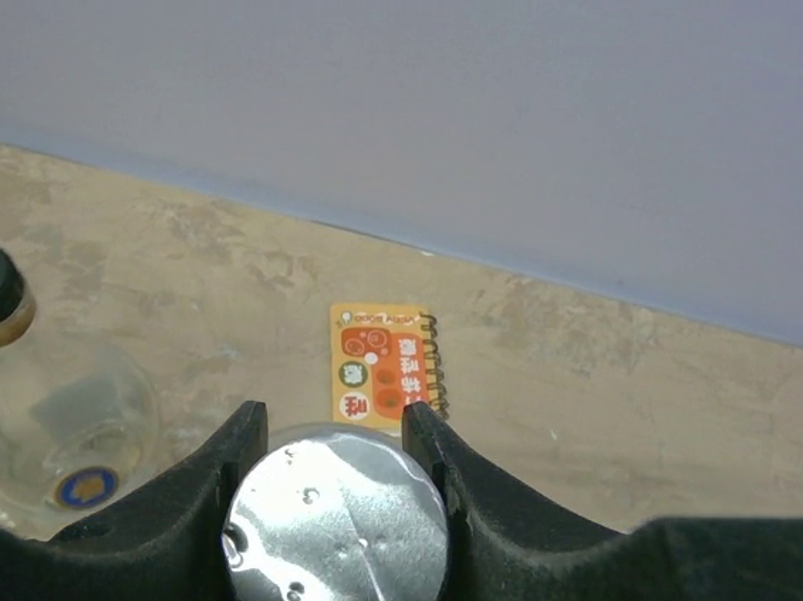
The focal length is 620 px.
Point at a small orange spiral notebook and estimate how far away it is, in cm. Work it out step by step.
Pixel: (387, 375)
Edges: (331, 368), (439, 366)
Size in pixels = √((439 - 331)² + (368 - 366)²) = 108 px
Actual size ≈ 8.3 cm
Distance from the camera = focal length × actual size / size in pixels = 620 × 8.3 / 108 = 47.6 cm
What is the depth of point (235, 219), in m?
0.525
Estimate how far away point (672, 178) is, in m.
0.433
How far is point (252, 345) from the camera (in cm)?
47.3
